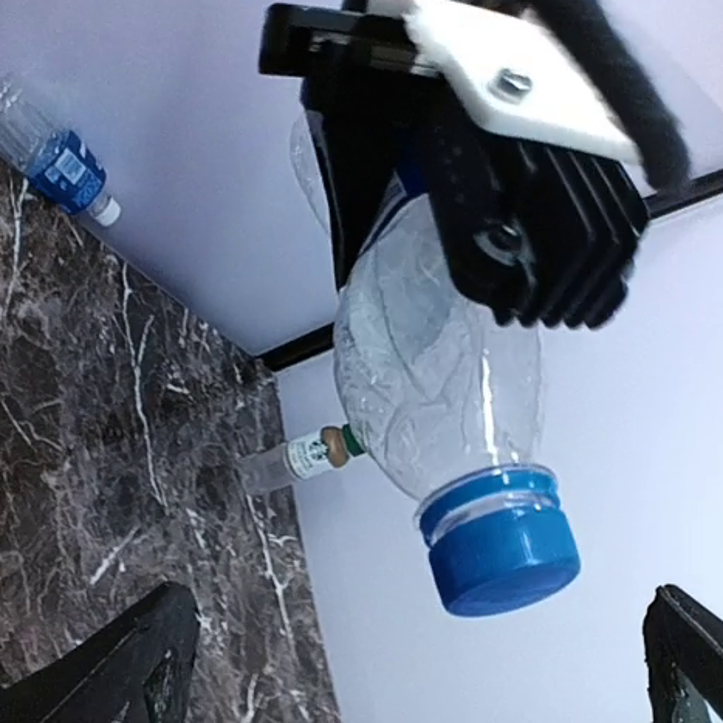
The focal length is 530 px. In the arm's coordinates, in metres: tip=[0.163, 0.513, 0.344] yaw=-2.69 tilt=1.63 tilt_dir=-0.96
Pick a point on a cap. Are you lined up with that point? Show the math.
Cap: at (499, 545)
Where the gripper would land, going straight down: (421, 621)
Error right in the picture ≈ -0.011 m, ignoring height (the point only appears right of the landing spot because of the viewpoint)
Error up in the picture ≈ 0.002 m
Picture right, in the arm's axes = (cos(yaw), sin(yaw)) = (cos(-2.69), sin(-2.69)) = (-0.900, -0.436)
Picture up, in the arm's axes = (-sin(yaw), cos(yaw)) = (0.436, -0.900)
Move = error right × picture right + error up × picture up = -0.011 × (-0.900, -0.436) + 0.002 × (0.436, -0.900) = (0.011, 0.003) m
Goal = tip + move = (0.163, 0.513) + (0.011, 0.003) = (0.174, 0.516) m
Distance to move = √(0.011² + 0.003²) = 0.011 m
Lined up (within 0.02 m)? 0.011 < 0.02, so yes
